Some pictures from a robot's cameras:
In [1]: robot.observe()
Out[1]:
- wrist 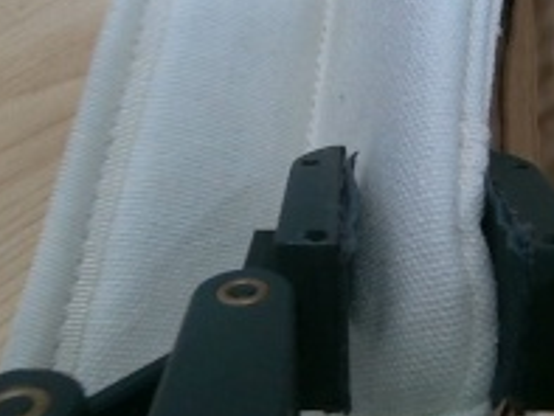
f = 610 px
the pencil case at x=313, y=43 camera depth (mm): 158
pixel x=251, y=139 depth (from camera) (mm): 147
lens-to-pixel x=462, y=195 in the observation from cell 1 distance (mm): 94
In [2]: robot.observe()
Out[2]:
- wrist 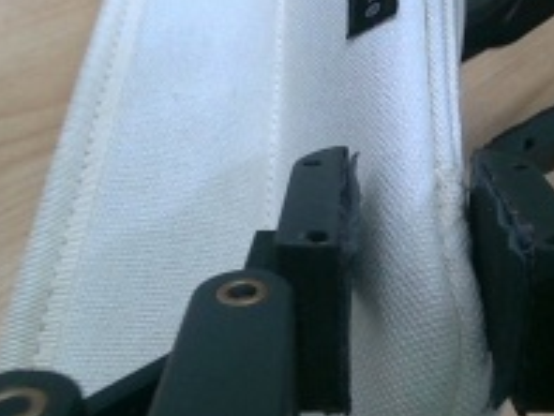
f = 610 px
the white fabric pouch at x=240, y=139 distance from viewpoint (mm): 184
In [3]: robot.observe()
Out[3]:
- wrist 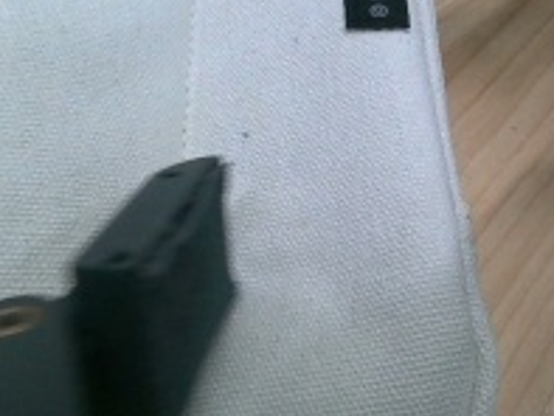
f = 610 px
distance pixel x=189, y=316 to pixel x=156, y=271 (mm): 11
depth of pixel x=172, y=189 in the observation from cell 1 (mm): 140
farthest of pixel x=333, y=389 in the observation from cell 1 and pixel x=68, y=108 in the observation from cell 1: pixel x=68, y=108 in the observation from cell 1
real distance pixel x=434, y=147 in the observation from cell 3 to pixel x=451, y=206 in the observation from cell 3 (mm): 11
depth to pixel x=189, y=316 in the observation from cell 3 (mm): 79
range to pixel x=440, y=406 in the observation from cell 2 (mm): 90
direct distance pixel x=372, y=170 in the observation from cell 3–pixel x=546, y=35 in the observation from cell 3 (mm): 142
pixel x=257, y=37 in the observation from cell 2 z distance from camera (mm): 202
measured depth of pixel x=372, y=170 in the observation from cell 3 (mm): 96
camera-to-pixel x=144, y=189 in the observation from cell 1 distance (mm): 139
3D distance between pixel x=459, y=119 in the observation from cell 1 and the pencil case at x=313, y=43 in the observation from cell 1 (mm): 68
